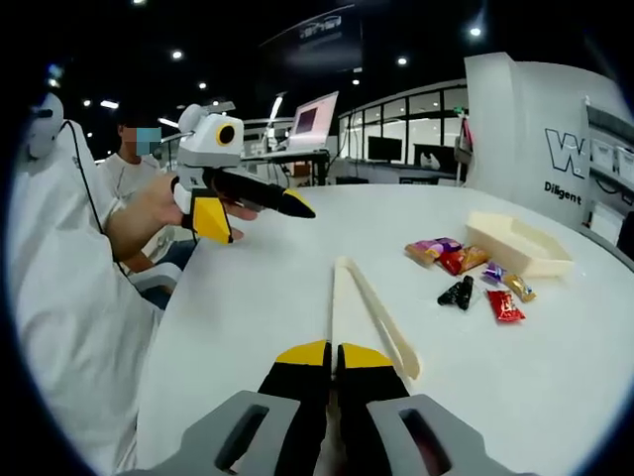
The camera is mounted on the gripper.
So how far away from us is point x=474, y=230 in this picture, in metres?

0.231

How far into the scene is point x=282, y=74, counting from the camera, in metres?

3.163

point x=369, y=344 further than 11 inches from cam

No.

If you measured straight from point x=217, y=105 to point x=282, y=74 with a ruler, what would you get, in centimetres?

185.0

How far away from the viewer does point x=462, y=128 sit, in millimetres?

1922

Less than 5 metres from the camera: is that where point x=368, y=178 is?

Yes.

